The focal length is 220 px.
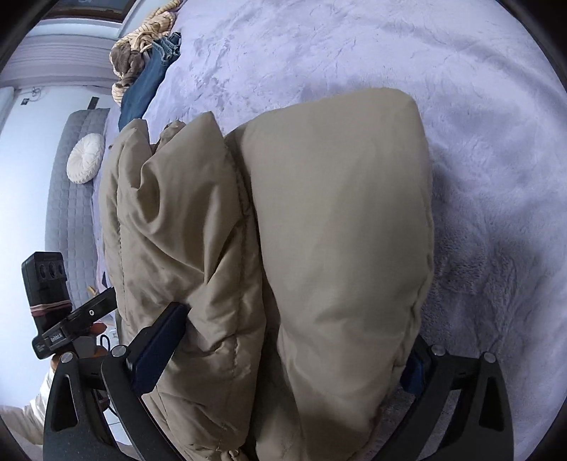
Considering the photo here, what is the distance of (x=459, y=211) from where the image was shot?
0.096m

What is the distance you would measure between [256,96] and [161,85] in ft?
1.418

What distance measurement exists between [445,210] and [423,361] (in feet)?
0.288

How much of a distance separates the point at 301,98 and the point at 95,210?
54.22 inches

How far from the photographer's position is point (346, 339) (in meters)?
0.067

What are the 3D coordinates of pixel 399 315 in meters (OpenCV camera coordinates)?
(0.041, 0.025, 0.064)

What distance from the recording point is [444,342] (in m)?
0.097

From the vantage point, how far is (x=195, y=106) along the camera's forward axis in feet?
0.849

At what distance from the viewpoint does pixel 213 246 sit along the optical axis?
0.104m

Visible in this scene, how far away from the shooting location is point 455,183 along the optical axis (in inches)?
3.80

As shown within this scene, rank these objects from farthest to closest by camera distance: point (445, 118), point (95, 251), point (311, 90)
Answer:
point (95, 251) > point (311, 90) > point (445, 118)

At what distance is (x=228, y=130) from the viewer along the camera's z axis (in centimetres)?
20.4

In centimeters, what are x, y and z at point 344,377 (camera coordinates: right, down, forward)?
(2.4, 4.9, 6.7)

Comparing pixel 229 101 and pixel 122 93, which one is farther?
pixel 122 93

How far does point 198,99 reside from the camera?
0.252 metres

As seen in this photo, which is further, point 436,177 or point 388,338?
point 436,177
